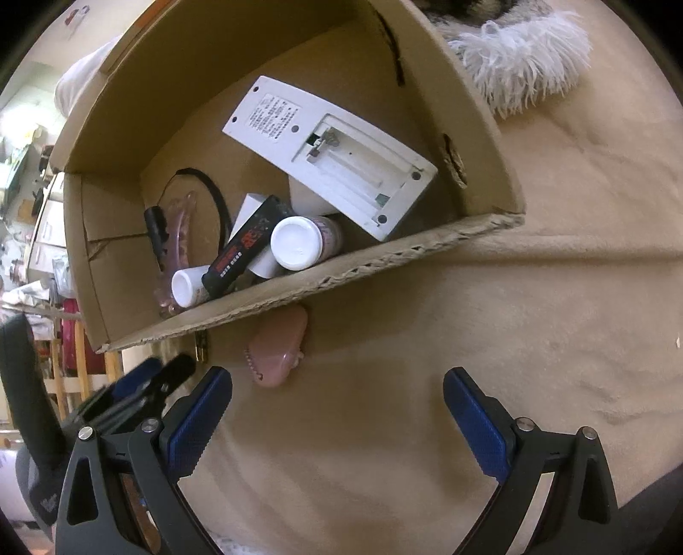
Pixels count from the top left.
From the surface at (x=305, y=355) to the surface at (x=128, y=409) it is 114 millimeters.
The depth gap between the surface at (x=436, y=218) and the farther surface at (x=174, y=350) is 87 millimeters.
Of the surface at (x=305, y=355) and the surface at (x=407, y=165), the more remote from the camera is the surface at (x=305, y=355).
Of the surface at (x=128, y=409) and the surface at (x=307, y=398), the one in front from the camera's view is the surface at (x=128, y=409).
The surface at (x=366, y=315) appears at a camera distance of 145 millimeters.
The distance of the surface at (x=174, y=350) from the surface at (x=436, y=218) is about 250 millimeters.
